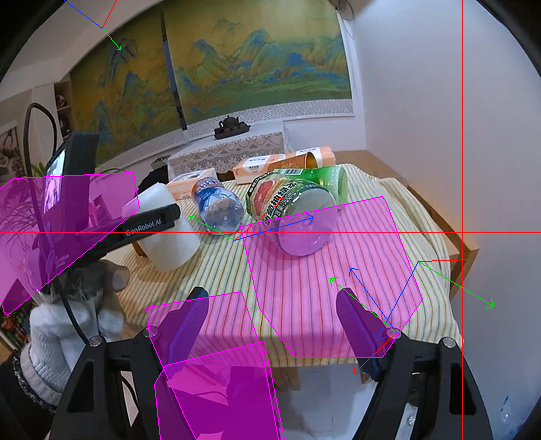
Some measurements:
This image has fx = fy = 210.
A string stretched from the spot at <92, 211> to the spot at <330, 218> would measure 55 cm.
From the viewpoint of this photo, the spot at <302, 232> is 22 cm away.
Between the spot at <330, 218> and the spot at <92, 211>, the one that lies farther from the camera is the spot at <92, 211>.
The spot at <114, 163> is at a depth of 177 cm.
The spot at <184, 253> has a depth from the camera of 24 cm.
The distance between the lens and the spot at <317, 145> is 168 cm.
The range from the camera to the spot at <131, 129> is 156 cm.
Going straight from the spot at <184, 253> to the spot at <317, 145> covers 173 cm.
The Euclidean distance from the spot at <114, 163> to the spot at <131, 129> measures 49 cm.
